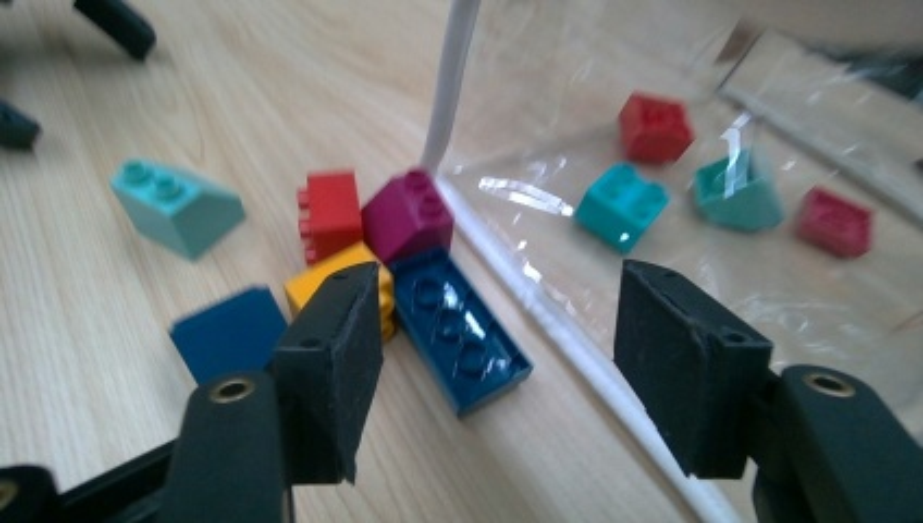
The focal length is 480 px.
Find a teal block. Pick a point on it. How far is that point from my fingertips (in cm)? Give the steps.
Where the fingertips would meet: pixel (498, 289), depth ≈ 11.2 cm
Teal block: pixel (173, 203), depth ≈ 17.7 cm
Forward = object depth - fingertip depth = 17.7 - 11.2 = 6.5 cm
Right of the fingertips ≈ -11.7 cm
Down from the fingertips ≈ -2.8 cm
Total distance = √(forward² + right² + down²) = √(6.5² + (-11.7)² + (-2.8)²) = 13.7 cm
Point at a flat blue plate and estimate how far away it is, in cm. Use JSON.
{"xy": [460, 330], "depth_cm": 17.6}
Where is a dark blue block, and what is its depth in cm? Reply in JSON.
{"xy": [229, 330], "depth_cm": 14.9}
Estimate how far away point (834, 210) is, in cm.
24.5
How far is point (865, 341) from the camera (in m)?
0.211
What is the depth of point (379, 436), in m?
0.161
